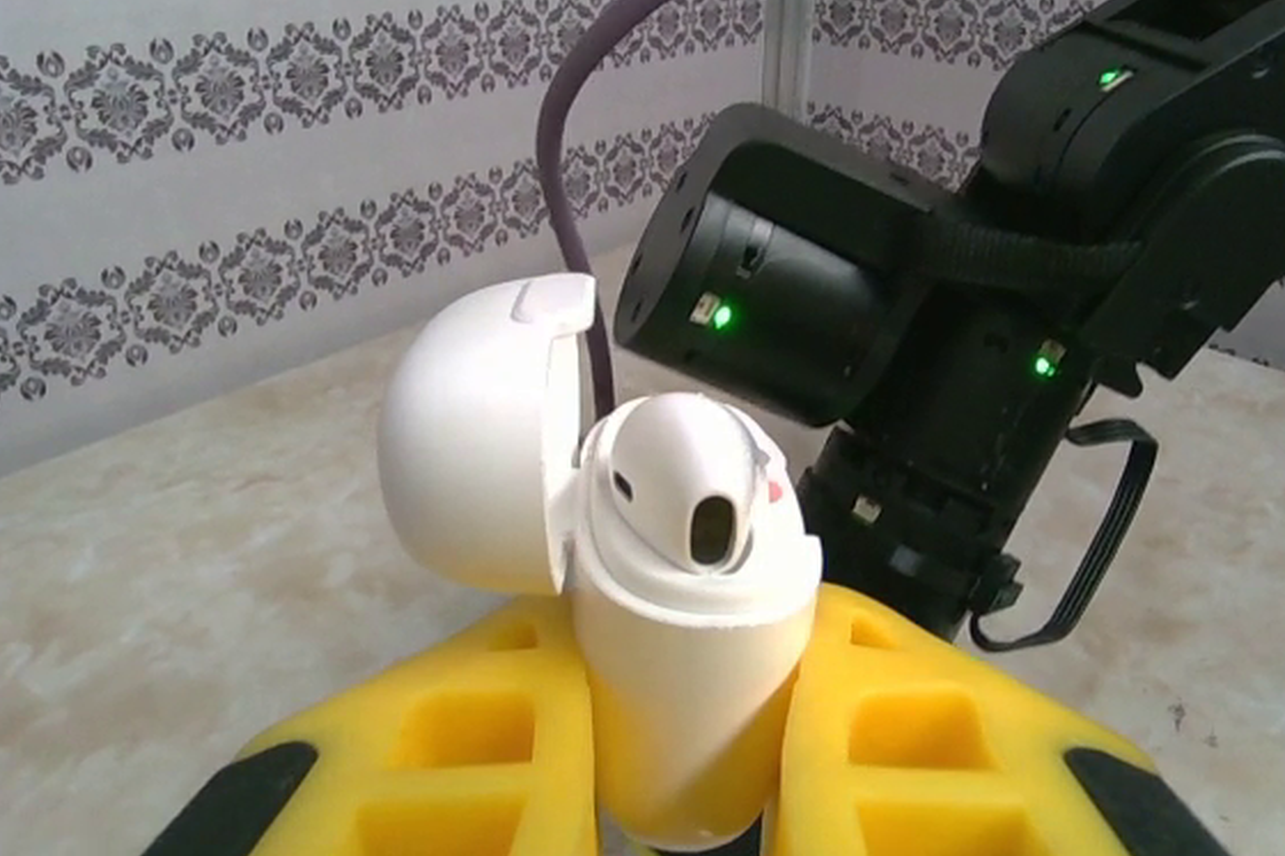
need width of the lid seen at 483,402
0.6 inches.
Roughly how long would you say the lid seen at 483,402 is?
1.0 inches.
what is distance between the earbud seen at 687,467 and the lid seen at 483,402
0.7 inches.
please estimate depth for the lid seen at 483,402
2.7 inches.
